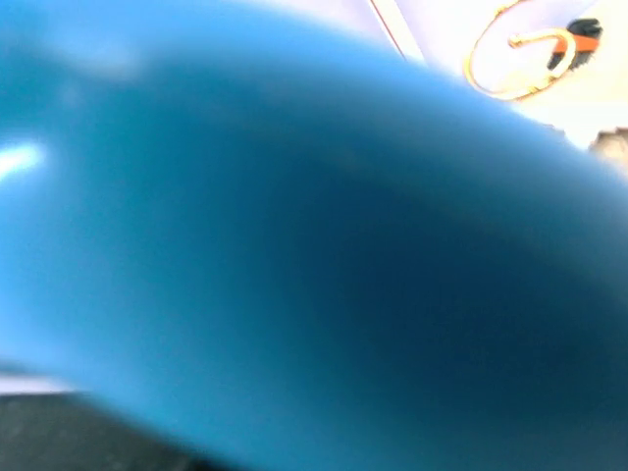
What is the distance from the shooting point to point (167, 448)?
0.031m

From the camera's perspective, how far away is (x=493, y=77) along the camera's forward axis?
581 mm

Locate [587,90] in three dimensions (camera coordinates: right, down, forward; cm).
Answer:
(33.8, -17.9, 49.6)

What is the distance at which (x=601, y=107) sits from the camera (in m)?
0.475

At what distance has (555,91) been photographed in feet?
1.710

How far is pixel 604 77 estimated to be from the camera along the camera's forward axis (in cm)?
49.0

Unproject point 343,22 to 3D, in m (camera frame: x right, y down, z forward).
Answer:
(0.034, -0.236, 0.465)

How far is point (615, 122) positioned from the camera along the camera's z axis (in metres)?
0.433

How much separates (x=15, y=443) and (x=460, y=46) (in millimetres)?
605

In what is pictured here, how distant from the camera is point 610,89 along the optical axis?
0.479 m

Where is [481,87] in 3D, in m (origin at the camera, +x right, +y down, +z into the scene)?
(0.240, -0.212, 0.588)

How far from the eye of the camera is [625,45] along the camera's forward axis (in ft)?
1.612

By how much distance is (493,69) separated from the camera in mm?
571
